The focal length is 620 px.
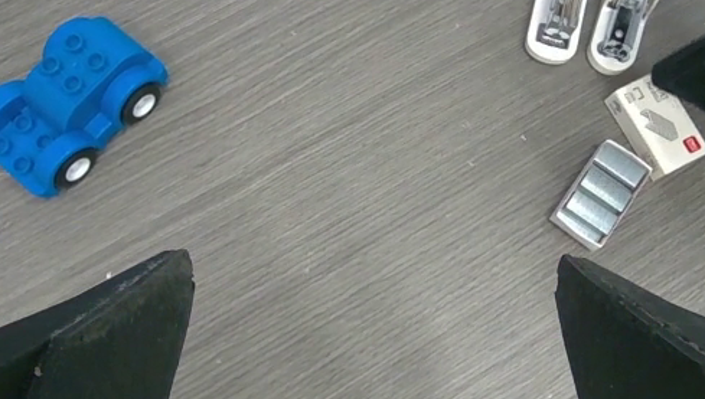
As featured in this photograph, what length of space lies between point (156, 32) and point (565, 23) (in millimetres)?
234

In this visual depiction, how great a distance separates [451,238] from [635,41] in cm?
15.5

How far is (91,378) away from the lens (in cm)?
9.9

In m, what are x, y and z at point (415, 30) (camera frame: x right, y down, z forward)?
(0.038, -0.099, 0.361)

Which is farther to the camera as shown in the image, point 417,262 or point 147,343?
point 417,262

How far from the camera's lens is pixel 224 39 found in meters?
0.36

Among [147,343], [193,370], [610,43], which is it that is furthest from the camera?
[610,43]

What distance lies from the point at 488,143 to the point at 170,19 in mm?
196

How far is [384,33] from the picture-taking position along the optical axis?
1.182ft

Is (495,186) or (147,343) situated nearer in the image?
(147,343)

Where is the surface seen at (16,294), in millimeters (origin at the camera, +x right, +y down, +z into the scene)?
(-174, 49, 331)

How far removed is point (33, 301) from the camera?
330mm

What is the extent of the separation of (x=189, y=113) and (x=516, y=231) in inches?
7.57

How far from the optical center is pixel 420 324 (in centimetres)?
32.6

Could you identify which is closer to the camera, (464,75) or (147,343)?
(147,343)

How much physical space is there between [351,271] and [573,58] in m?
0.18

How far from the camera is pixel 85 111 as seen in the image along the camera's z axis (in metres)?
0.32

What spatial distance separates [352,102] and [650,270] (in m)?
0.19

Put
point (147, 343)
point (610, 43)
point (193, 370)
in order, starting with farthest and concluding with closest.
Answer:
1. point (610, 43)
2. point (193, 370)
3. point (147, 343)

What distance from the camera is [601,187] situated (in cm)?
32.6

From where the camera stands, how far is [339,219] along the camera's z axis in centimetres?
33.8

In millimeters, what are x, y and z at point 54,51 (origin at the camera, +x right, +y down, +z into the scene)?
(-150, -75, 319)

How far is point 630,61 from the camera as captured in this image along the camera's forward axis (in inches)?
13.65
